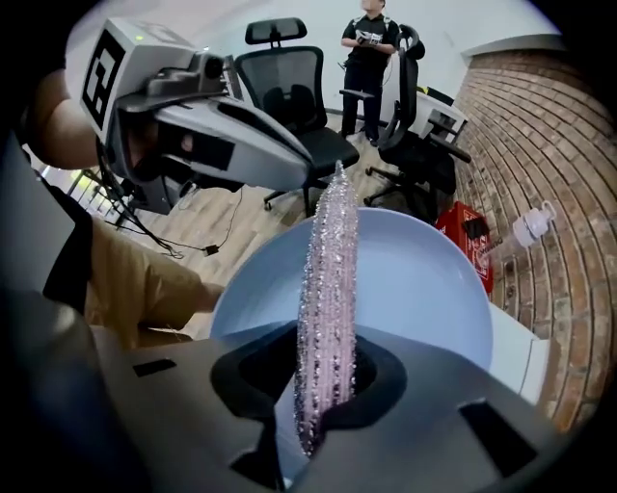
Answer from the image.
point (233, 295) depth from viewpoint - 9.9 cm
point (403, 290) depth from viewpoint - 13.0 cm
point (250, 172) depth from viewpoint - 7.8 cm
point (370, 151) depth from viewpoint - 150.8 cm
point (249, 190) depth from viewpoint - 122.4 cm
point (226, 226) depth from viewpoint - 107.5 cm
